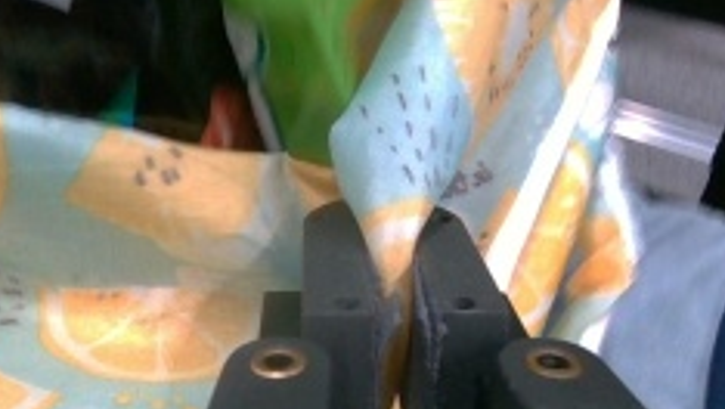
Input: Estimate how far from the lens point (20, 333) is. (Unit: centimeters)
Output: 13.4 centimeters or so.
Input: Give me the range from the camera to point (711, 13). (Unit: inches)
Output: The depth is 54.8 inches.
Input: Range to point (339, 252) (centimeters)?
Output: It's roughly 9.4 centimeters from the lens.
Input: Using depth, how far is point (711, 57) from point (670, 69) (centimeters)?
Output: Approximately 13.1 centimeters.
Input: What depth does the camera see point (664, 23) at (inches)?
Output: 61.3 inches from the camera.
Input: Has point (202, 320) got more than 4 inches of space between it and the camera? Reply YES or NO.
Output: YES.
